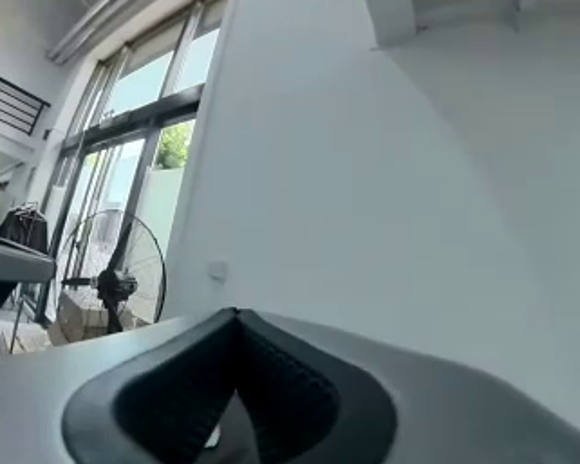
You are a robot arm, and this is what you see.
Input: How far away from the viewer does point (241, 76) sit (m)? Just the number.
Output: 1.487
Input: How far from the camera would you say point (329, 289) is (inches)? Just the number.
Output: 41.7
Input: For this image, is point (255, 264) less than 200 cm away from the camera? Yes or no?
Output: Yes.
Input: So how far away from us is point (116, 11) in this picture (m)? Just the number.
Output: 2.688
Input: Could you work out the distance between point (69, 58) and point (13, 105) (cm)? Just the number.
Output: 143.4
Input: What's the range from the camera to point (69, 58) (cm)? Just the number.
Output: 341.0
